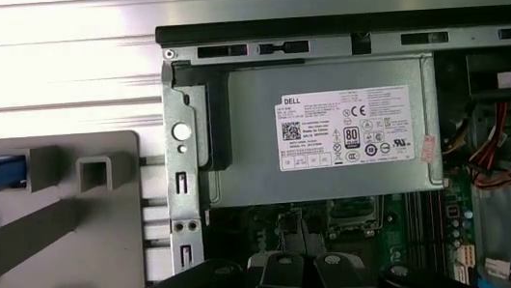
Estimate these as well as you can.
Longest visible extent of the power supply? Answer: 11.8 cm
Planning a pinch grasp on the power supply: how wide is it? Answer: 7.8 cm
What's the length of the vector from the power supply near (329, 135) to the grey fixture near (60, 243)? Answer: 29.6 cm
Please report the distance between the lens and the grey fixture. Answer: 35.7 cm
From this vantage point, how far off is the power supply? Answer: 21.6 cm
